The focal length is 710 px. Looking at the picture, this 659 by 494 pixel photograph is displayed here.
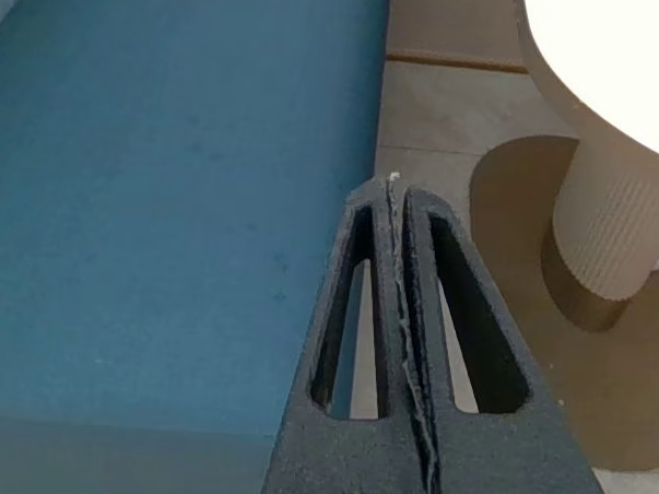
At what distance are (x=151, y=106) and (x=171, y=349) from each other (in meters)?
0.330

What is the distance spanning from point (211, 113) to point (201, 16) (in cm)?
20.1

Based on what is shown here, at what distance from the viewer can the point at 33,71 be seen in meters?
0.842

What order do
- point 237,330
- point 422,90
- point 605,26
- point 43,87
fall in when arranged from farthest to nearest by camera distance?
point 422,90 → point 43,87 → point 237,330 → point 605,26

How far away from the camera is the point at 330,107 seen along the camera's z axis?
813mm

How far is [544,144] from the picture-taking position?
1.451 meters

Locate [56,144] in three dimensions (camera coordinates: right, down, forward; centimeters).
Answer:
(-29.4, -11.0, 75.5)

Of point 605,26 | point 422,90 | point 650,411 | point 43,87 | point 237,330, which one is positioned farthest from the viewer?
point 422,90

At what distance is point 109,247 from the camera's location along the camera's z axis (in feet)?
2.188

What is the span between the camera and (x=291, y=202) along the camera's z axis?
71.3 centimetres

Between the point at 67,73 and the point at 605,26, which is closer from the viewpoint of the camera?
the point at 605,26

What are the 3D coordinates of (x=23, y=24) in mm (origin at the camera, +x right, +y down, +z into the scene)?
(-399, -290, 909)

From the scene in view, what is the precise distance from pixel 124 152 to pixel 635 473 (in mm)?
837

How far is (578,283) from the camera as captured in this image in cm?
113.3

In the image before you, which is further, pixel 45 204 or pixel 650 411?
pixel 650 411

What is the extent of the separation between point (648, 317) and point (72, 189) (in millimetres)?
932

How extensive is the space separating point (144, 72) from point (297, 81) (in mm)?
184

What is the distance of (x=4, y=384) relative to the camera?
567 mm

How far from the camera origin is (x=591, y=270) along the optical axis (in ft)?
3.576

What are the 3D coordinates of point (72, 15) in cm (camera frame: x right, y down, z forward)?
(-33.9, -30.6, 92.2)

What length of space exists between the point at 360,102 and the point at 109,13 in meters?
0.369

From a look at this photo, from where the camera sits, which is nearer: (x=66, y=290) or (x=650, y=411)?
(x=66, y=290)

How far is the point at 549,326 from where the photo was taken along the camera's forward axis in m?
1.154
